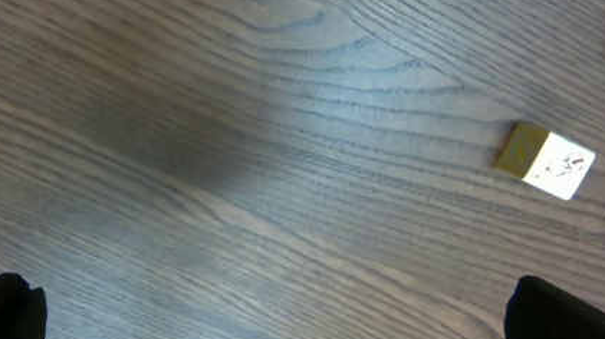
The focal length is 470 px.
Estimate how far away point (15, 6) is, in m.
0.25
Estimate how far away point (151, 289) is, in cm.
28.5
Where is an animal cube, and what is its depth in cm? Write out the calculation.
Pixel: (542, 158)
Endpoints: (533, 184), (557, 135)
Size in pixels = √((557 − 533)² + (184 − 135)²) = 55 px
Real size ≈ 2.9 cm
Distance = focal length × real size ÷ size in pixels = 470 × 2.9 ÷ 55 = 24.8 cm
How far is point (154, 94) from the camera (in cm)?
26.3
